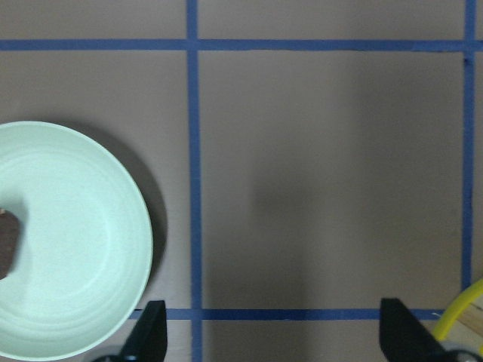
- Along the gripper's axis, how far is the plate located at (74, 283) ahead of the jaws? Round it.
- 6 inches
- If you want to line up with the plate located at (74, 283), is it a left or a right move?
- left
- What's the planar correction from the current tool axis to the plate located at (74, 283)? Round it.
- left by 6 inches; down by 2 inches
